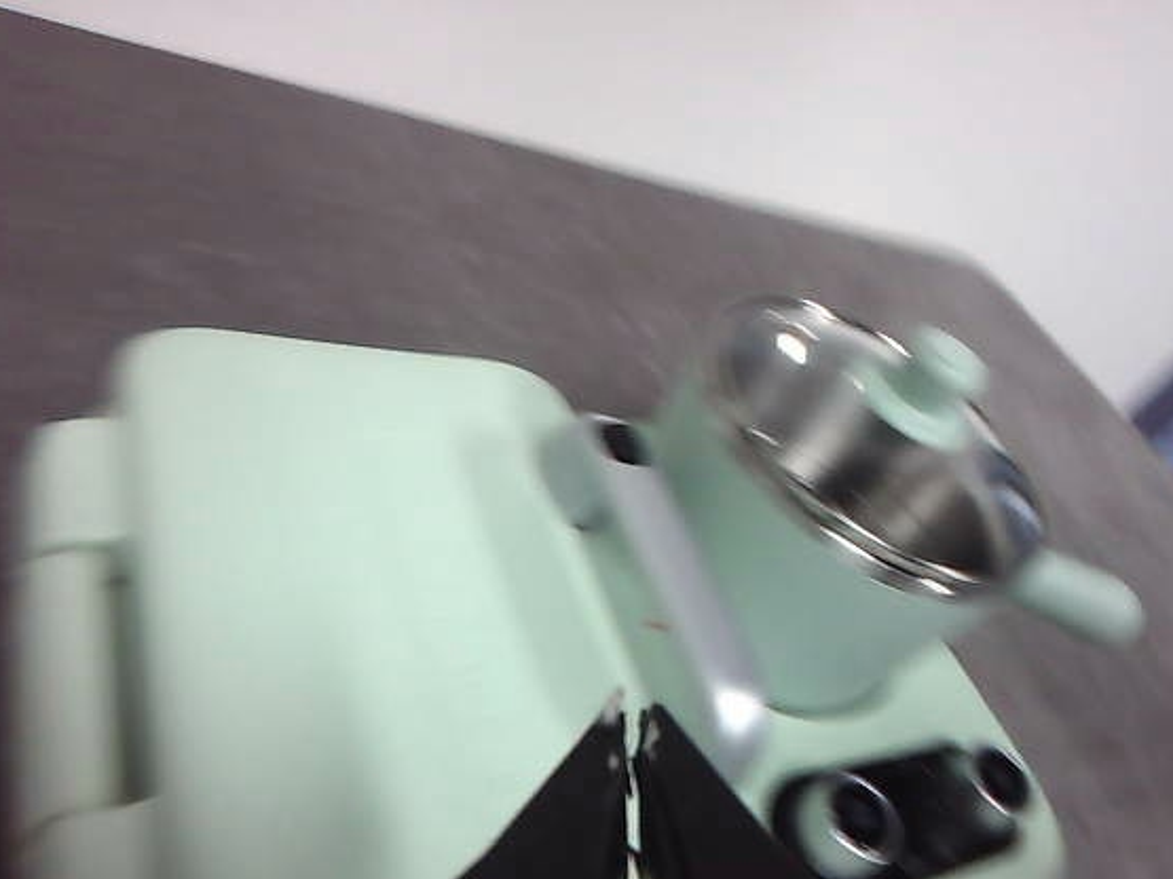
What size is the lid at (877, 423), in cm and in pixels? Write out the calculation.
Real span ≈ 14.9 cm
Endpoints: (747, 302), (1024, 560)
Span in the image = √((1024 - 747)² + (560 - 302)²) = 379 px
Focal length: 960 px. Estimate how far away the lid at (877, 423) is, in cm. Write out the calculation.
Distance = focal length × real span / span in the image = 960 × 14.9 / 379 = 37.7 cm
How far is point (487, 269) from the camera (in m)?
0.605
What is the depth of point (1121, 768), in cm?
55.7
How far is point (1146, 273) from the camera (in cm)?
120.3
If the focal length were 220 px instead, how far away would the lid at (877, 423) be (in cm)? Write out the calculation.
Distance = focal length × real span / span in the image = 220 × 14.9 / 379 = 8.6 cm
